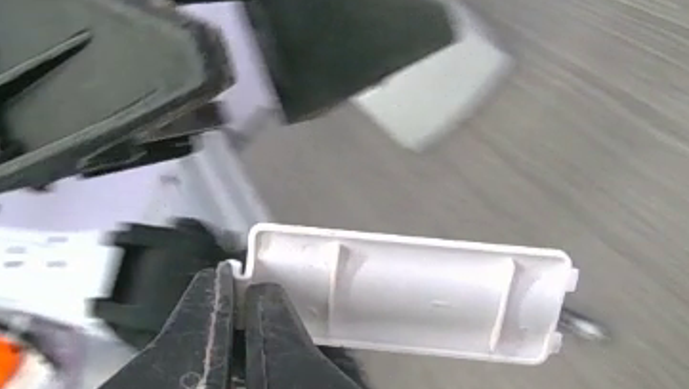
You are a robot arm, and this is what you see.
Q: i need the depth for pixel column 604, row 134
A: 19.1 inches
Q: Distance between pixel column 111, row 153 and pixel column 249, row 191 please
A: 19.3 inches
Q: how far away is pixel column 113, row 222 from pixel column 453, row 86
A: 17.1 inches
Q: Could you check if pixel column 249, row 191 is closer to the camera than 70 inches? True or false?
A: True
